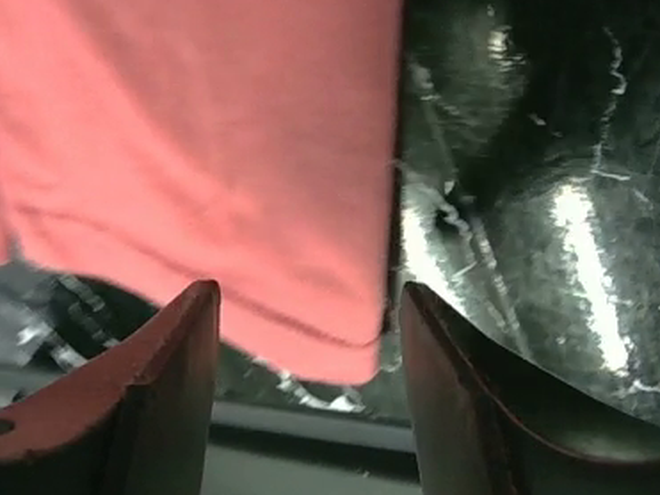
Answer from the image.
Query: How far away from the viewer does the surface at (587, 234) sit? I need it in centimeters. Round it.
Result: 13
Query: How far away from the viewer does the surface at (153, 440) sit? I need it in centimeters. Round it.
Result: 9
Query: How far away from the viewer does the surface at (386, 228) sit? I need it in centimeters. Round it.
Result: 15
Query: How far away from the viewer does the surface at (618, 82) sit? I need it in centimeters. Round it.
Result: 11
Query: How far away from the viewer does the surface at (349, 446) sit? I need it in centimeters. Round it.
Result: 26
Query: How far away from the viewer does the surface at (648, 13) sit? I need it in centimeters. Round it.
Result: 10
